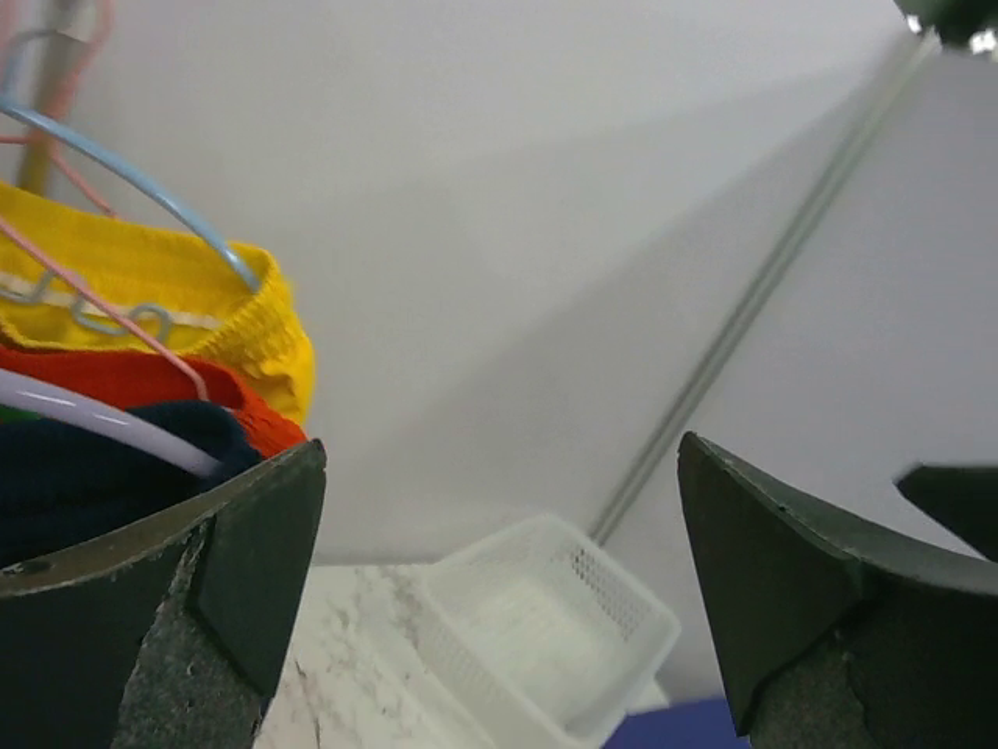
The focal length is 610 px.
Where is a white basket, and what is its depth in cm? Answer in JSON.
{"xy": [538, 632], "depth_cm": 86.8}
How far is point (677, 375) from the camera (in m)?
0.952
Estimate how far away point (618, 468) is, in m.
1.013
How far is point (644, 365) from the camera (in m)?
0.899
